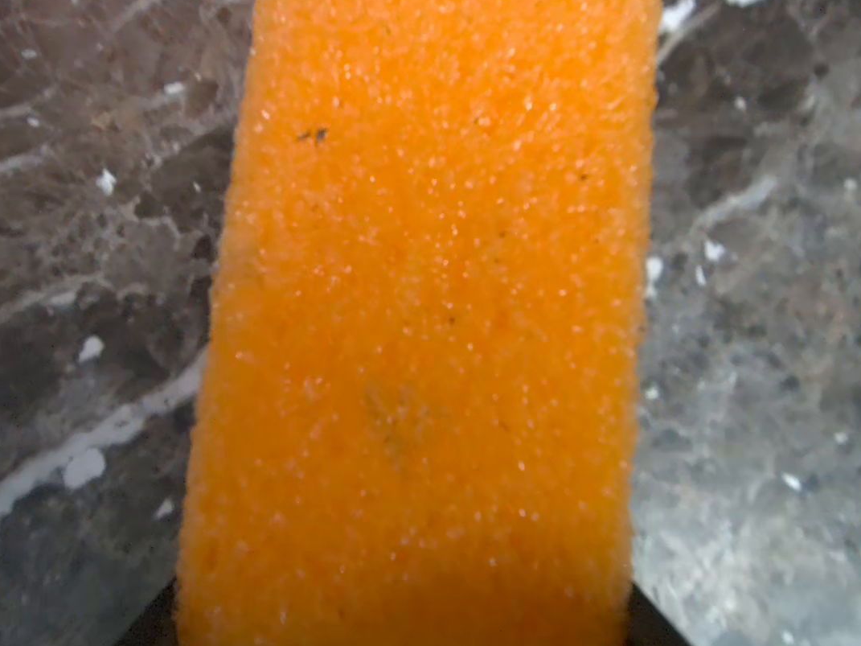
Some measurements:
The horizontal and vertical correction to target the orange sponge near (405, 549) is 3 millimeters to the right and 22 millimeters up.
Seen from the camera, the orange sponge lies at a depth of 76 millimeters.
